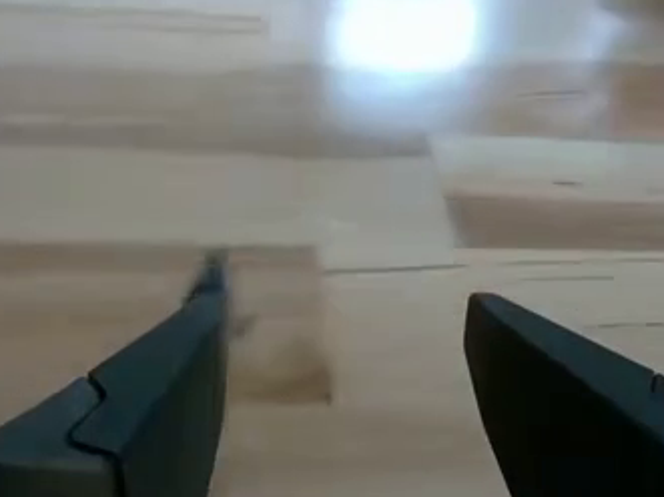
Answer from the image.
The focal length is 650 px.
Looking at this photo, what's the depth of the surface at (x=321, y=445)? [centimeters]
14.6

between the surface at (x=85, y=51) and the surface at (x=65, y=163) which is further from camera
surface at (x=85, y=51)

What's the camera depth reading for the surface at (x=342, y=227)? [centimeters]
18.2

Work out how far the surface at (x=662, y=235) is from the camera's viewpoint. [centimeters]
20.1

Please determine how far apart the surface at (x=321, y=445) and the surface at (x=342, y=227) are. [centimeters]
6.1

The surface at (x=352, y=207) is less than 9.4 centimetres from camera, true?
no

